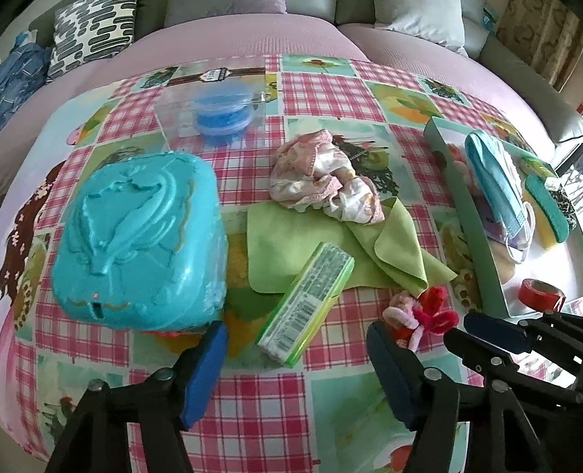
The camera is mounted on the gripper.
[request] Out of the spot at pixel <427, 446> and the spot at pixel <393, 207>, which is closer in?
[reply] The spot at pixel <427, 446>.
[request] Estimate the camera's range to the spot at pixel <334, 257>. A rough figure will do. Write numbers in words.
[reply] Five inches.
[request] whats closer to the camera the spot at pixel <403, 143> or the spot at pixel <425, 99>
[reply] The spot at pixel <403, 143>.
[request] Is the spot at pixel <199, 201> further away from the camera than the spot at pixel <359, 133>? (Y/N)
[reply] N.
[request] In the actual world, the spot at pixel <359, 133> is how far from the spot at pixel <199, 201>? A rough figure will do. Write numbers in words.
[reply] Eight inches.
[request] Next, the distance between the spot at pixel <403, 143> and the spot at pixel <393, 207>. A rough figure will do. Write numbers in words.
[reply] Five inches.
